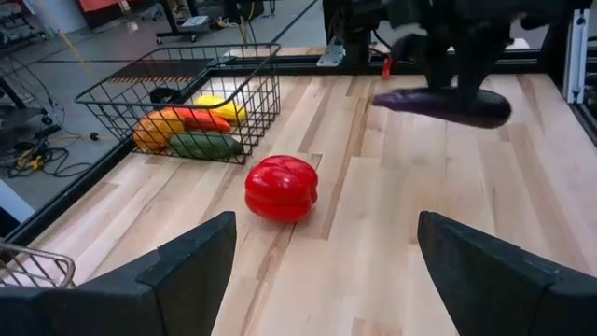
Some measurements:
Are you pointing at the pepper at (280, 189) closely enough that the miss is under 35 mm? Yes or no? No.
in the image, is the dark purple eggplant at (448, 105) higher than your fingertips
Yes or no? Yes.
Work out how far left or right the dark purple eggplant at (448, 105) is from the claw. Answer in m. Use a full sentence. The off-center distance of the dark purple eggplant at (448, 105) from the gripper centerline is 0.154 m to the right.
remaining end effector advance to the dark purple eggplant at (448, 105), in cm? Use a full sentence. The remaining forward travel before the fingers are even with the dark purple eggplant at (448, 105) is 24.6 cm.
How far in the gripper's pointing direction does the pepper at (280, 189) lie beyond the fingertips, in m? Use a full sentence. Along the tool axis, the pepper at (280, 189) sits beyond the tool tip by 0.217 m.
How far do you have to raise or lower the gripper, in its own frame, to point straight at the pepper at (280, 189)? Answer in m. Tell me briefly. You'd move 0.080 m down.
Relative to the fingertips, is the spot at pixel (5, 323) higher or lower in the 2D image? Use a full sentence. The spot at pixel (5, 323) is lower in the 2D image.
